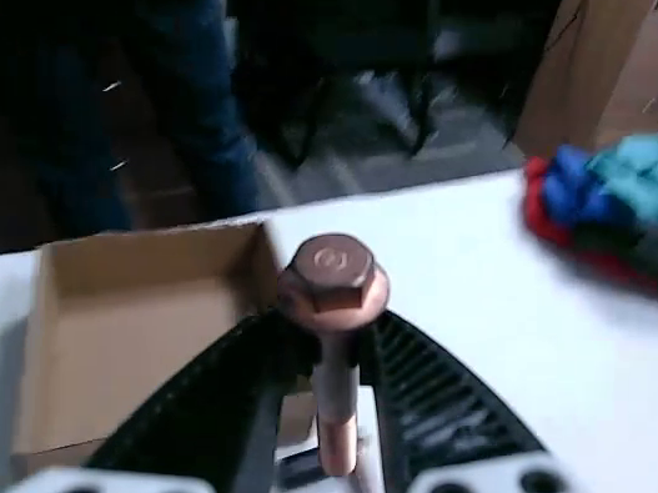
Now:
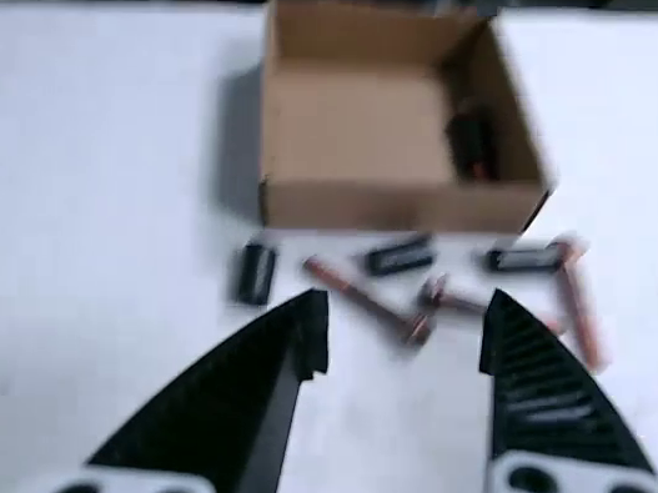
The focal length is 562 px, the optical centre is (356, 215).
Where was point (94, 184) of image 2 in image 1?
out of view
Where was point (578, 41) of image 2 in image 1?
[354, 223]
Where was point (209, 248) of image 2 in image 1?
out of view
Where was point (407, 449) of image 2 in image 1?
out of view
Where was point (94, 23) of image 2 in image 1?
out of view
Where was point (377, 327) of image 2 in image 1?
out of view
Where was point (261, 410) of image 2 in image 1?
on the gripper
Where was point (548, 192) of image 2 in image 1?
hidden
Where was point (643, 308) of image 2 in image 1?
hidden
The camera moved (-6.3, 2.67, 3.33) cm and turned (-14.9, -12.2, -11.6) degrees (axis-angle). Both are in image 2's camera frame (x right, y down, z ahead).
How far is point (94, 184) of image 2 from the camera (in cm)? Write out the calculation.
Match in image 1: out of view, so can't triangulate
Depth ≈ 32.4 cm
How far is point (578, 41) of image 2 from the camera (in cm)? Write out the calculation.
Match in image 1: (354, 223)
Lens distortion: small
Corrected for the turn = (354, 223) rotated by (14.9, 12.2, 11.6) degrees = (491, 85)
Parallax in x = 491 − 578 = -87 px
Pixels from centre = 491 − 356 = 135 px
Depth = (focal length × move right − pixels from centre × move ahead) / parallax = (562 × (-6.3) − 135 × 3.33) / (-87) = (-3540.6 − 449.55) / (-87) = -3990.15 / (-87) = 45.9 cm
